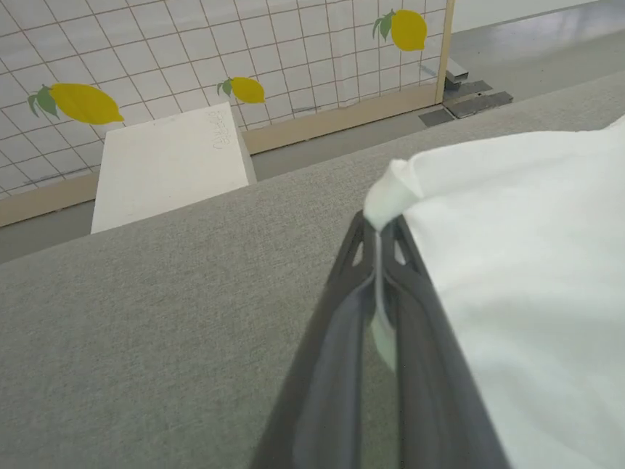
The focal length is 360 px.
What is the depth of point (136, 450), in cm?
13.5
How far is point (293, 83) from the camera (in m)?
0.70
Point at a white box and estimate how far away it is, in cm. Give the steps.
Location: (167, 163)
Opposite edges: (98, 183), (244, 141)
Size in pixels = sqrt((244 - 98)^2 + (183 - 141)^2) = 152 px
Physical size: about 23.5 cm
Distance from the camera = focal length * physical size / size in pixels = 360 * 23.5 / 152 = 55.7 cm
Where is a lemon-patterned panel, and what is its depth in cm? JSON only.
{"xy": [156, 33], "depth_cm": 55.1}
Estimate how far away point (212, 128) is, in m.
0.62
